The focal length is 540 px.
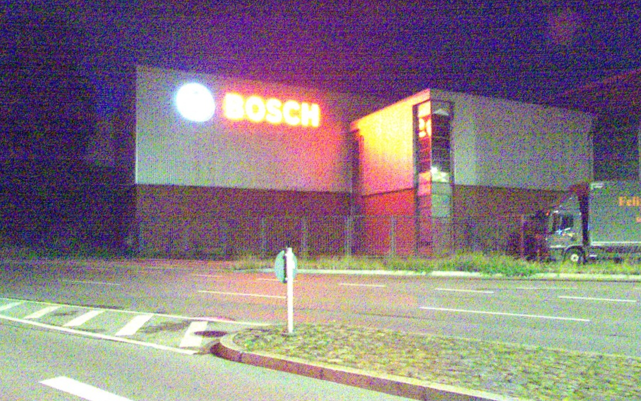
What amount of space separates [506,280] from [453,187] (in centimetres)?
1555

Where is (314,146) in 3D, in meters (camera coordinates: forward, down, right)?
(39.10, -3.75, -0.40)

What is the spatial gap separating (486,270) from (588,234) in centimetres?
847

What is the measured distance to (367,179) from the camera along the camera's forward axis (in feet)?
123

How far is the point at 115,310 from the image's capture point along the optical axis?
1043 centimetres

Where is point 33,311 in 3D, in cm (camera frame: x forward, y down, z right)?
(1017, 205, -540)

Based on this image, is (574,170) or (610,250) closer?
(610,250)

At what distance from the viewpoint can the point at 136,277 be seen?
1829 cm

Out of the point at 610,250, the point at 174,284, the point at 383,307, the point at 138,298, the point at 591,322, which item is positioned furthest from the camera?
the point at 610,250

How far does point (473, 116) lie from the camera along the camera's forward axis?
3270 centimetres

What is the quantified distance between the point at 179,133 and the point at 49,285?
20562mm

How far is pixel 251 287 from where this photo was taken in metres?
14.9

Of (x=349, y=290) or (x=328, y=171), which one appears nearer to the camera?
(x=349, y=290)

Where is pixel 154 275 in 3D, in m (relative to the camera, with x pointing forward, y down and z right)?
(19.09, 2.58, -5.87)

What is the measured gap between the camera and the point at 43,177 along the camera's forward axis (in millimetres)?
37882

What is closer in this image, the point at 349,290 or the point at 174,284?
the point at 349,290

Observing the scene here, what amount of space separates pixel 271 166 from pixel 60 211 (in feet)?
48.3

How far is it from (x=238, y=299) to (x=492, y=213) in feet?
79.7

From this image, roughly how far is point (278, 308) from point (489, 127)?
2634cm

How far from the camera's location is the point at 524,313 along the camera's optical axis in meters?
9.55

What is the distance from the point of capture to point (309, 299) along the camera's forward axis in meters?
11.8

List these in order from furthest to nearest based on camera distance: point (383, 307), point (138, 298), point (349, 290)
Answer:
point (349, 290) → point (138, 298) → point (383, 307)

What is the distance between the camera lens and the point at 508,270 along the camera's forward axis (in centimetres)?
1839
